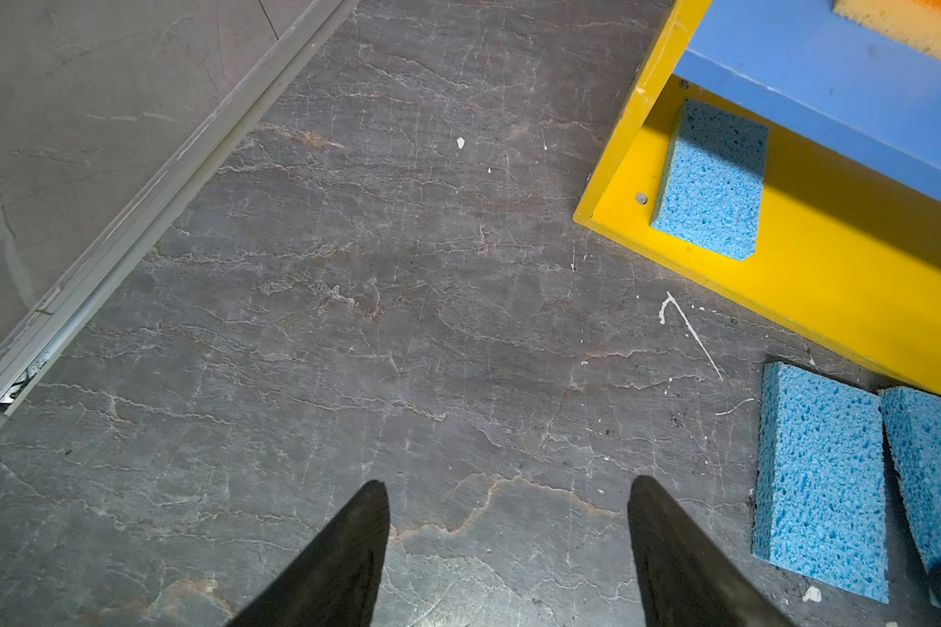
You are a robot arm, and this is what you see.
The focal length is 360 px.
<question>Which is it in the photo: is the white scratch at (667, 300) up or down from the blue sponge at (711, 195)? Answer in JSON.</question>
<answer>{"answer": "down"}</answer>
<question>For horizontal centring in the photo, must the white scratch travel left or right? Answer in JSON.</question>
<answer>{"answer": "left"}</answer>
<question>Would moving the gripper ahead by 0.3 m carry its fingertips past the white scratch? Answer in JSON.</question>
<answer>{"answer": true}</answer>
